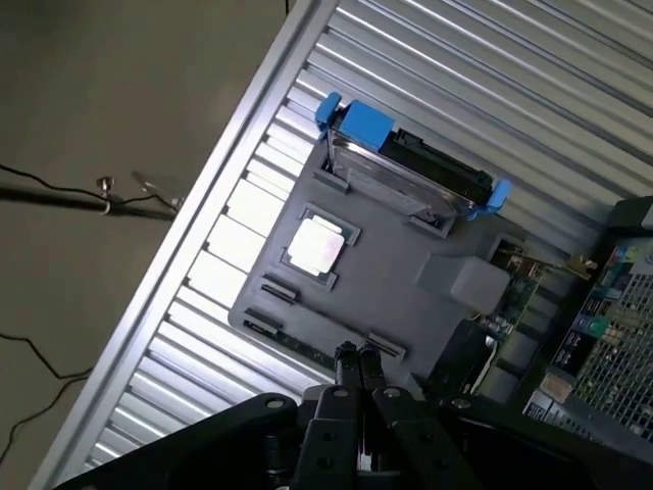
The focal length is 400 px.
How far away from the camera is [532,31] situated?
38.1 cm

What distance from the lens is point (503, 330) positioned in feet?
0.997

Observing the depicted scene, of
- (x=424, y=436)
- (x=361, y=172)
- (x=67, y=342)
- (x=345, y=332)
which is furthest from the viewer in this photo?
(x=67, y=342)

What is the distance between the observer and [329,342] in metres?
0.377

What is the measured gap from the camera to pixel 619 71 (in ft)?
1.241

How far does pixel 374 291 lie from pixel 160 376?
0.733 ft

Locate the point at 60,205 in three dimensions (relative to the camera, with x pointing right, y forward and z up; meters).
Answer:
(-0.315, 0.473, 0.052)

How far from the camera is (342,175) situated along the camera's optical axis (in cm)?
33.0

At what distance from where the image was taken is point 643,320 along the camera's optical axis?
29.3 cm

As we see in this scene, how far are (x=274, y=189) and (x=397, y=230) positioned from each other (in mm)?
123

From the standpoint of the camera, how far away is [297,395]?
1.260ft

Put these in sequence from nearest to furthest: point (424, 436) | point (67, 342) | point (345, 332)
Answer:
1. point (424, 436)
2. point (345, 332)
3. point (67, 342)

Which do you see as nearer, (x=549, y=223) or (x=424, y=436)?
(x=424, y=436)

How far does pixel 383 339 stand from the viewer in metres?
0.361

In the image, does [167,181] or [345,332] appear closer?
[345,332]

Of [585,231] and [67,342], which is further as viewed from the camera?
[67,342]

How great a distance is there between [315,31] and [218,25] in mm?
1018

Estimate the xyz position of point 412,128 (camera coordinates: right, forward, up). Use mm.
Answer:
(83, 383, 116)

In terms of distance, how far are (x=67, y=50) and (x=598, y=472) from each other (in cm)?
159.6

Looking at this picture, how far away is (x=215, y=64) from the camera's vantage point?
1.221 meters

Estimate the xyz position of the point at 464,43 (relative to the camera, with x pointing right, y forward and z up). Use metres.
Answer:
(0.134, 0.383, 0.198)

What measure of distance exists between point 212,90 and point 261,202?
98.4 centimetres

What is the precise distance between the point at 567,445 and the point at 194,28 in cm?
142.9
